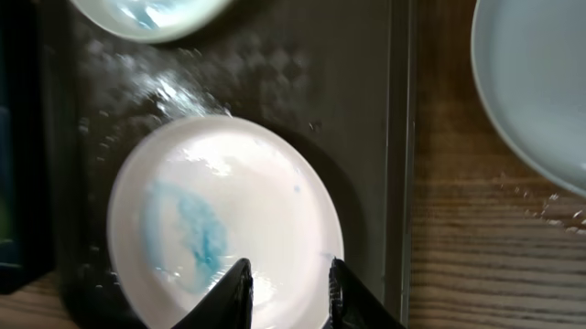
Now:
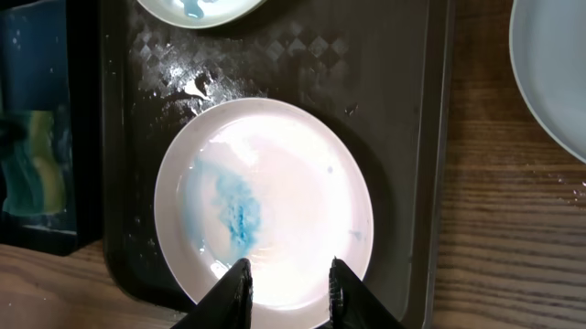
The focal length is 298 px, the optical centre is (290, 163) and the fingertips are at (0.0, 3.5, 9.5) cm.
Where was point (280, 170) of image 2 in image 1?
[245, 191]
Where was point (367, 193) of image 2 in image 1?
[334, 212]
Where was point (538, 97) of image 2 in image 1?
[502, 109]
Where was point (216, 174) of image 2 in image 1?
[177, 196]
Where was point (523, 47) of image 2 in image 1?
[486, 56]
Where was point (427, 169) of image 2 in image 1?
[396, 185]
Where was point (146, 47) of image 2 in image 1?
[93, 58]
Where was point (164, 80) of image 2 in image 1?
[115, 96]
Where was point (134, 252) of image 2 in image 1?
[91, 283]
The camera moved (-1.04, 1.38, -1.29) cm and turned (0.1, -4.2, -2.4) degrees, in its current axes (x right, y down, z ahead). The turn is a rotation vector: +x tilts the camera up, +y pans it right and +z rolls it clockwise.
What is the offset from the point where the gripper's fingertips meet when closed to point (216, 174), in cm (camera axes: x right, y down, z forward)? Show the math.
Match in image 1: (177, 196)
Lens distortion: small
Corrected for the turn = (177, 196) rotated by (-0.1, 4.2, 2.4) degrees = (200, 192)
Shift in y = 192 − 174 = 18 px
Pixels from centre = 192 − 163 = 29 px
Depth = (focal length × move down − pixels from centre × move ahead) / shift = (298 × 1.38 − 29 × (-1.29)) / 18 = (411.24 − (-37.41)) / 18 = 448.65 / 18 = 24.9 cm
Right of the camera = (x − centre x) × depth / focal length = (216 − 290) × 24.9 / 298 = -6.2 cm
Down from the camera = (y − centre y) × depth / focal length = (174 − 163) × 24.9 / 298 = 0.9 cm
From the fingertips = (right, down, depth) − fingertips = (-6.2, 0.9, 24.9) − (0.0, 3.5, 9.5) = (-6.2, -2.6, 15.4) cm
Would closing now pinch that exact spot? no
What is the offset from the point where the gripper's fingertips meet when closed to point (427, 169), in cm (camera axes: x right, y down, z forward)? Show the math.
Match in image 1: (396, 185)
Lens distortion: small
Corrected for the turn = (396, 185) rotated by (-0.1, 4.2, 2.4) degrees = (420, 191)
Shift in y = 191 − 169 = 22 px
Pixels from centre = 191 − 163 = 28 px
Depth = (focal length × move down − pixels from centre × move ahead) / shift = (298 × 1.38 − 28 × (-1.29)) / 22 = (411.24 − (-36.12)) / 22 = 447.36 / 22 = 20.3 cm
Right of the camera = (x − centre x) × depth / focal length = (427 − 290) × 20.3 / 298 = 9.3 cm
Down from the camera = (y − centre y) × depth / focal length = (169 − 163) × 20.3 / 298 = 0.4 cm
From the fingertips = (right, down, depth) − fingertips = (9.3, 0.4, 20.3) − (0.0, 3.5, 9.5) = (9.3, -3.1, 10.8) cm
Would closing now pinch that exact spot? no
